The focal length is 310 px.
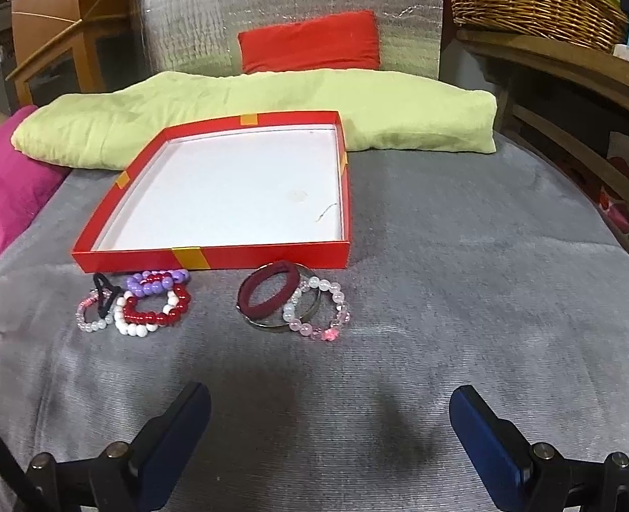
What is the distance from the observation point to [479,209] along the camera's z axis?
1.005 feet

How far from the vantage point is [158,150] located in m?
0.396

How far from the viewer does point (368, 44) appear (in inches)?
28.94

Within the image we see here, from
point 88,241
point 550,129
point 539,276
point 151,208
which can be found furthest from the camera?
point 550,129

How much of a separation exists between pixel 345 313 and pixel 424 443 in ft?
0.328

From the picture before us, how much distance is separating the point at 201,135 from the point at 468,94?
1.327 feet

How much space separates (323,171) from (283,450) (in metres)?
0.287

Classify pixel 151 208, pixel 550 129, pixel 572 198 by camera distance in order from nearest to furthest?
pixel 151 208, pixel 572 198, pixel 550 129

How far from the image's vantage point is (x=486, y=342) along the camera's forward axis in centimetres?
18.0

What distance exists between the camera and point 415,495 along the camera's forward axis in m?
0.116

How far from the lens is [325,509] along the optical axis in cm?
11.6

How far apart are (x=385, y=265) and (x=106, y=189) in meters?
0.459

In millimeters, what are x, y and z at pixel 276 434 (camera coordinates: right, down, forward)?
(-22, 97, 148)

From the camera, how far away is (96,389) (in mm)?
169

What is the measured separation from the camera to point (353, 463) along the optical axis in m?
0.133

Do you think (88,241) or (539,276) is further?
(88,241)

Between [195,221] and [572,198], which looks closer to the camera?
[195,221]

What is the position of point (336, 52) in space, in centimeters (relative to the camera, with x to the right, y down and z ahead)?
(5.4, -58.2, 74.0)

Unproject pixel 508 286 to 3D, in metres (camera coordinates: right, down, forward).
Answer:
(0.161, 0.021, 0.219)

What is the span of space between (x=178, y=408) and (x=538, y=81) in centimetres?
109.4

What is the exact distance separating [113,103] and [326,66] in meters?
0.556

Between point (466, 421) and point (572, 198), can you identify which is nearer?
point (466, 421)

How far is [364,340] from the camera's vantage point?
19.0 cm
